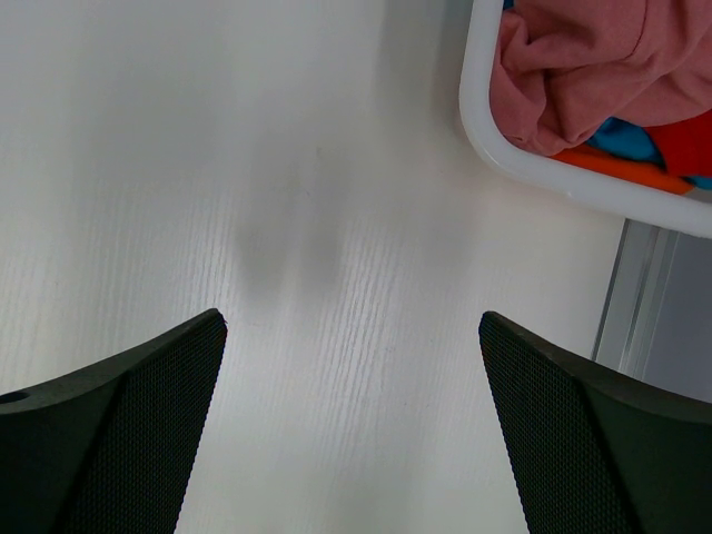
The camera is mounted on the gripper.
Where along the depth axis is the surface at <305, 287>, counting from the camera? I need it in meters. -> 0.292 meters
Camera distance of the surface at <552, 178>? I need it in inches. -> 8.0 inches
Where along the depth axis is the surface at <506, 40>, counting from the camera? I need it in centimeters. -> 20.1 centimeters
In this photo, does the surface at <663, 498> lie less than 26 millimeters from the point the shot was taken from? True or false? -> false
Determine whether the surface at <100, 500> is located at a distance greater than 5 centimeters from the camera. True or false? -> true
